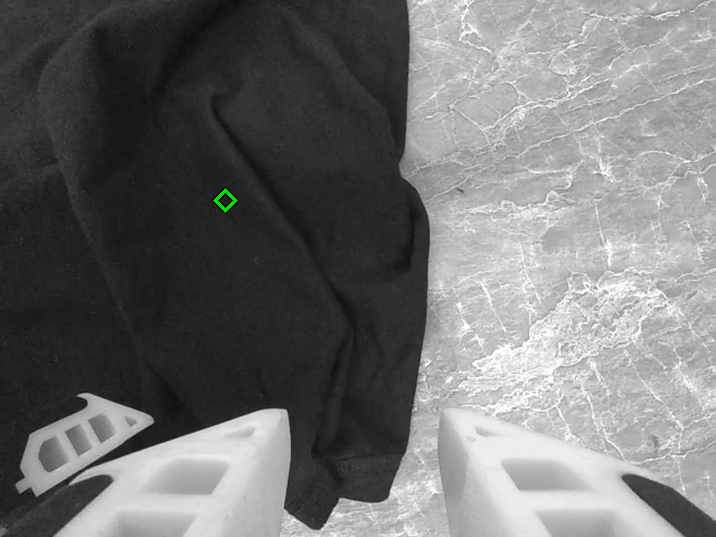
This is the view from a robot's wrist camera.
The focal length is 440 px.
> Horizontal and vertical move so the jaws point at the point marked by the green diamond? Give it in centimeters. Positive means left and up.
(7.2, 0.3)
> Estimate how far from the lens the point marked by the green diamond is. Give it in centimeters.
22.7
